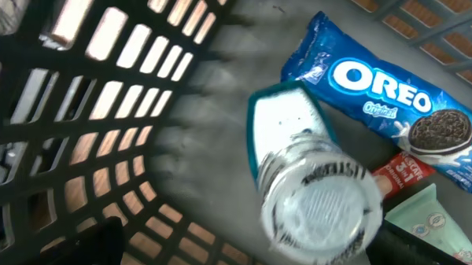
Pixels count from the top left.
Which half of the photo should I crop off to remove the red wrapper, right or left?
right
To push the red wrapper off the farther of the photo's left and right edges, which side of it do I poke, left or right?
right
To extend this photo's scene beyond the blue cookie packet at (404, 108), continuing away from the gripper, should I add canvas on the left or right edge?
right
